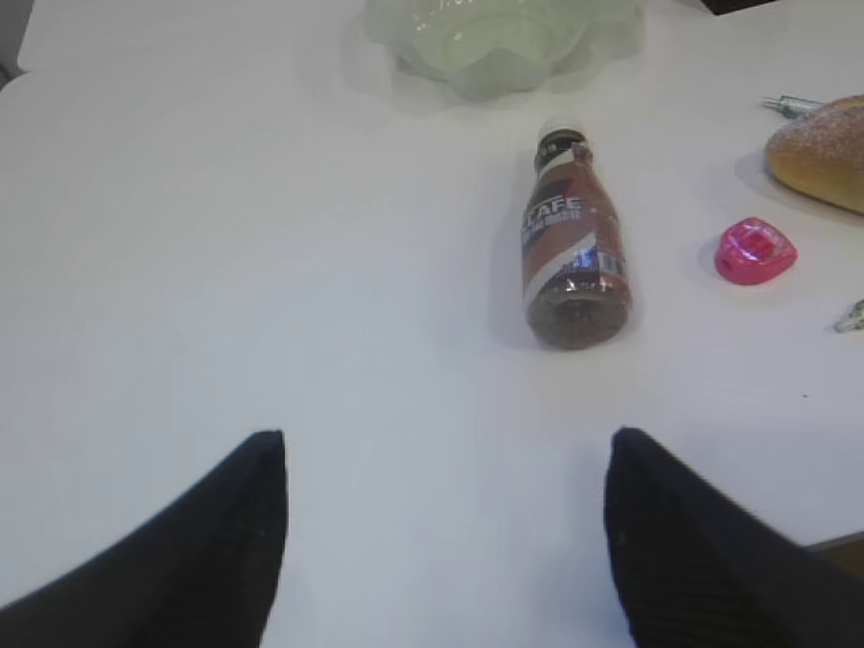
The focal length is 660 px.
Does the bread at (814, 155) appear on the left or right relative to the tool tip?

right

Hey, is the bottle at (574, 273) within 6 inches of your fingertips right now? True or false?

false

Going 8 inches along the direction the fingers point: short of the bread at (814, 155) still? True or false?

true

In the camera on the hand, the bread at (814, 155) is how much up or down from the gripper center line in inches? Number only. Positive means up.

0.5

